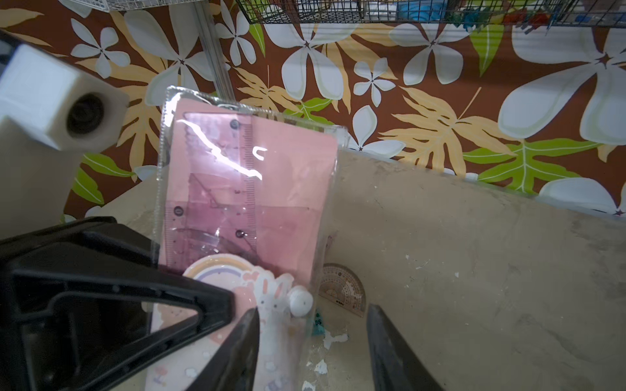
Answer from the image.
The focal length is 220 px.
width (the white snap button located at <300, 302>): 1.2 centimeters
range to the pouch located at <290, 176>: 10.9 centimeters
